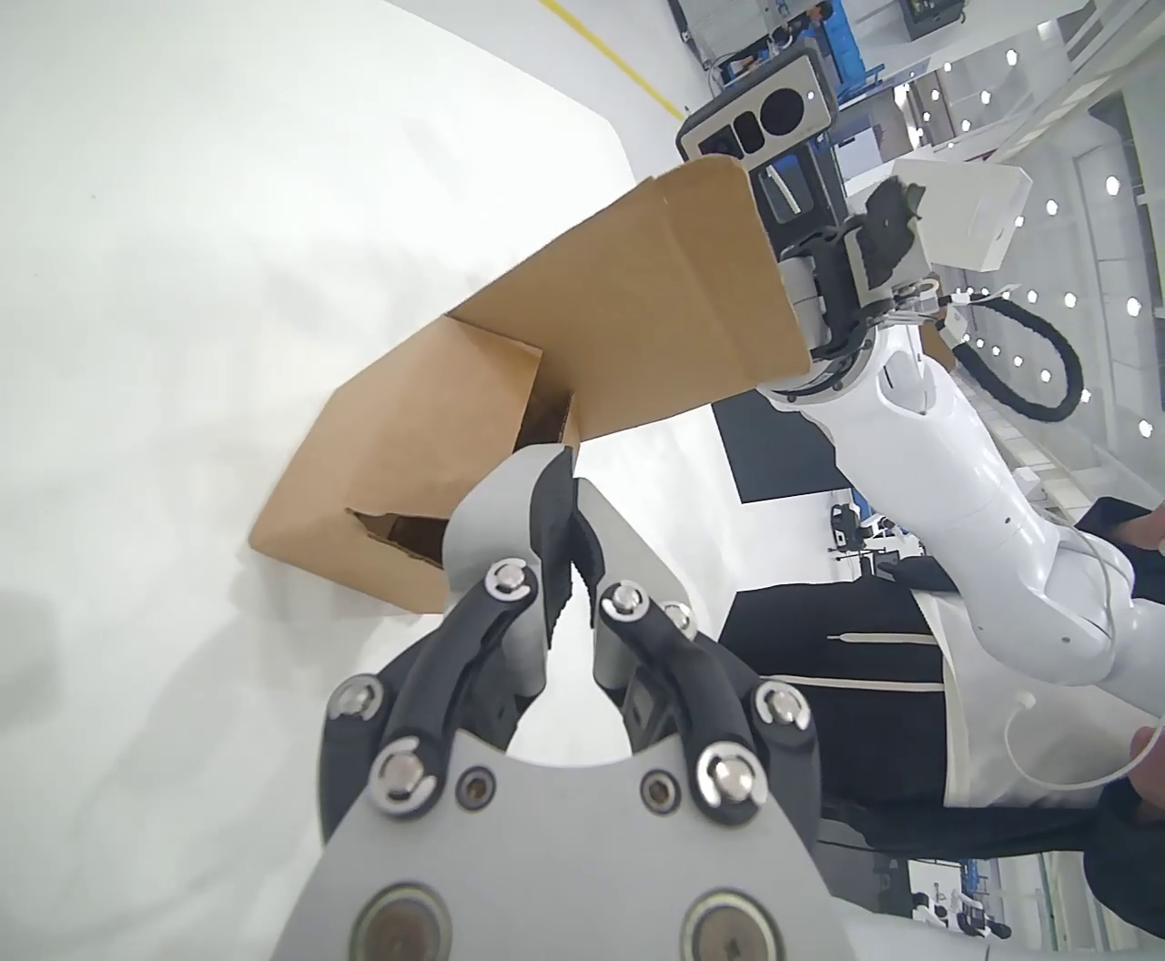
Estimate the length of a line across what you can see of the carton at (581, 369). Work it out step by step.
True span ~ 19.3 cm
Edges: (288, 562), (769, 247)
Span in pixels = sqrt((769 - 288)**2 + (562 - 247)**2) = 575 px
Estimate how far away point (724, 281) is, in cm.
12.0
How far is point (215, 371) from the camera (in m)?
0.163
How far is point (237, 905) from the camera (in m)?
0.132
